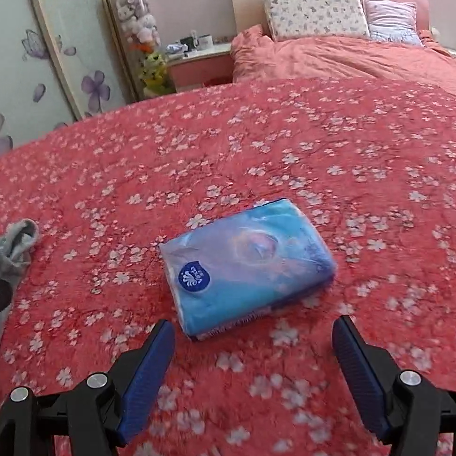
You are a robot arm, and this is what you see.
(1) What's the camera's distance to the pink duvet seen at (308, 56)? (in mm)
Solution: That's 1157 mm.
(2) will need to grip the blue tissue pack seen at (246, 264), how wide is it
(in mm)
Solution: roughly 72 mm
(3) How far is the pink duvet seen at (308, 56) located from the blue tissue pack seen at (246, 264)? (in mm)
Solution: It's about 1412 mm.
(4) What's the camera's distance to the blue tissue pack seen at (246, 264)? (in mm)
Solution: Estimated at 128 mm.
